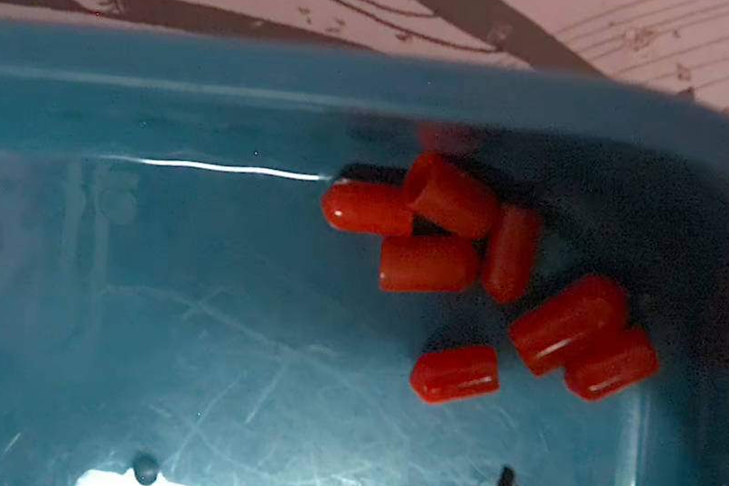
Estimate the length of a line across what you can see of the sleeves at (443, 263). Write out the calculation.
Actual span ~ 2.0 cm
Opposite edges: (380, 263), (481, 263)
Span in pixels = 481 - 380 = 101 px
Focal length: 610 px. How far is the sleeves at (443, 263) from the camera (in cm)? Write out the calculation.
Distance from the camera = focal length * actual span / span in pixels = 610 * 2.0 / 101 = 12.1 cm
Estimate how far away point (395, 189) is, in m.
0.12
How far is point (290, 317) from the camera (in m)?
0.13
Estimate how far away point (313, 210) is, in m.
0.13
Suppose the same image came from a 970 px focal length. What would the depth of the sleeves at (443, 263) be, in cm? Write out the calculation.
Distance from the camera = focal length * actual span / span in pixels = 970 * 2.0 / 101 = 19.2 cm
